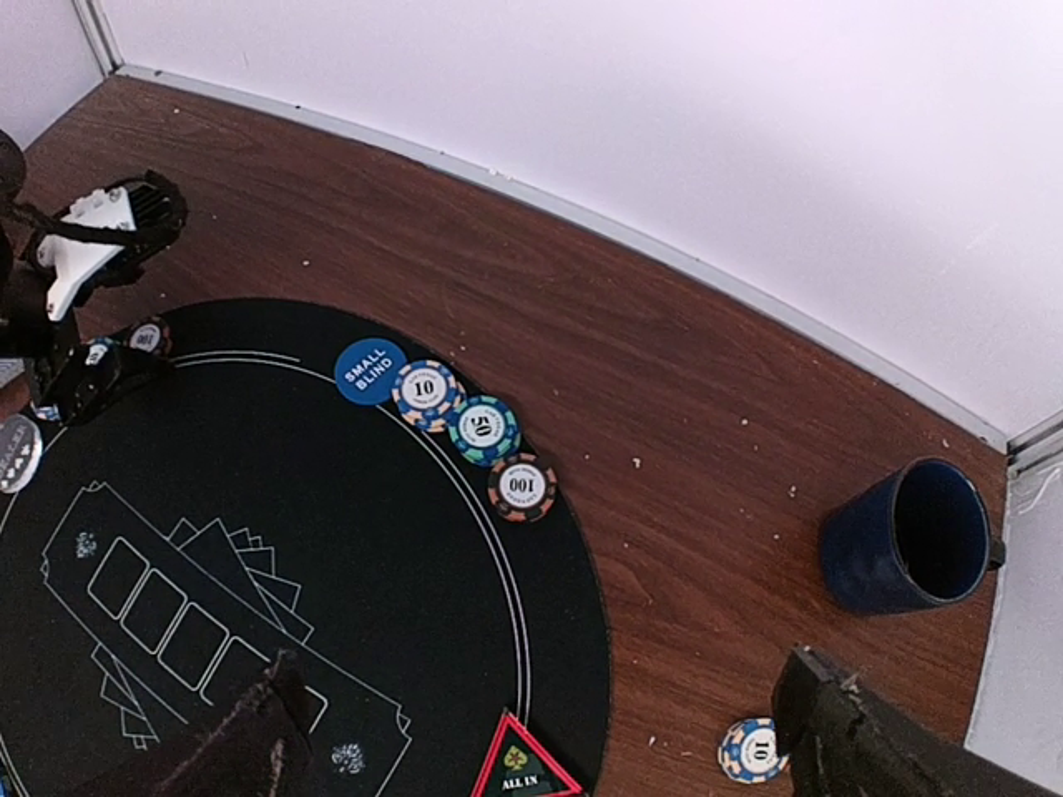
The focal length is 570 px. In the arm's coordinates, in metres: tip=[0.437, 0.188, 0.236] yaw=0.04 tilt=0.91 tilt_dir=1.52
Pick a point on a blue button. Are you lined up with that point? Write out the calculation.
Blue button: at (367, 366)
Where the gripper would land if lowered straight down: (505, 681)
Error right in the picture ≈ -0.092 m
Error up in the picture ≈ 0.190 m
Picture right, in the arm's axes = (cos(yaw), sin(yaw)) = (cos(0.04), sin(0.04)) = (0.999, 0.040)
Picture up, in the arm's axes = (-sin(yaw), cos(yaw)) = (-0.040, 0.999)
Move = error right × picture right + error up × picture up = -0.092 × (0.999, 0.040) + 0.190 × (-0.040, 0.999) = (-0.100, 0.186) m
New position = tip + move = (0.437, 0.188) + (-0.100, 0.186) = (0.337, 0.374) m
Length of the move = √((-0.100)² + 0.186²) = 0.211 m
Lined up (within 0.02 m)? 0.211 ≥ 0.02, so no
